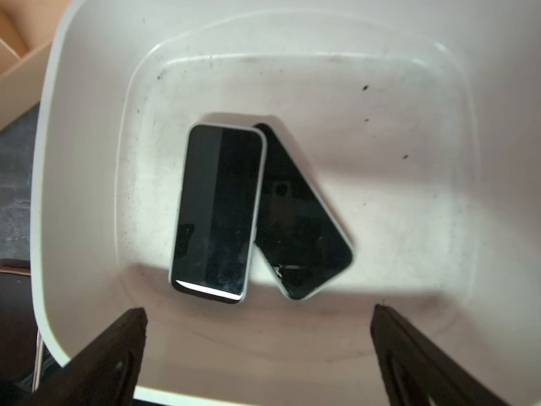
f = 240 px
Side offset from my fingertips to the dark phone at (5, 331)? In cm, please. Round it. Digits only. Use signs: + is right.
-25
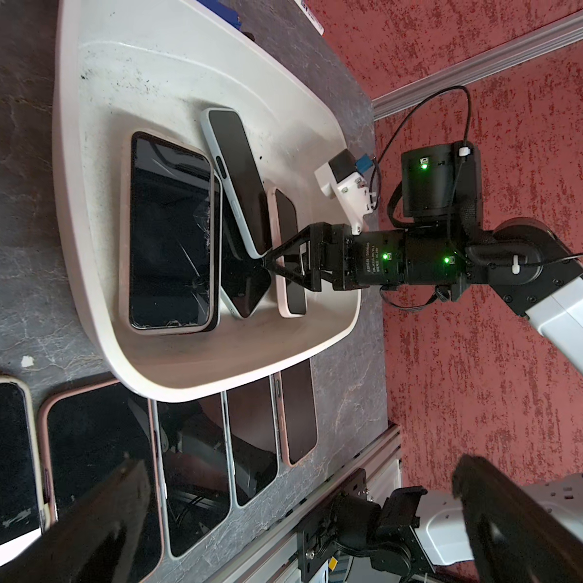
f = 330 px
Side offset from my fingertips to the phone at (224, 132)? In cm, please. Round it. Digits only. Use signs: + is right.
-8
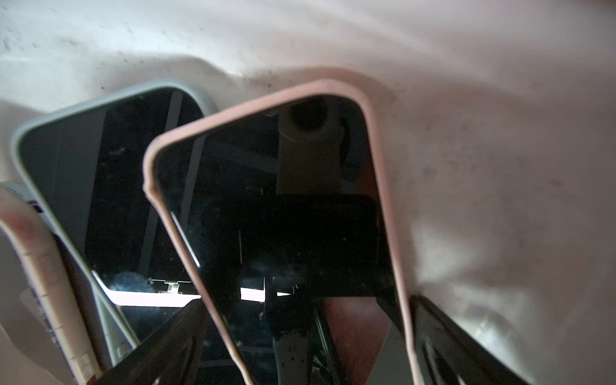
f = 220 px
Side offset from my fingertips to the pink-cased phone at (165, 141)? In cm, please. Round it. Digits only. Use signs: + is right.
-5
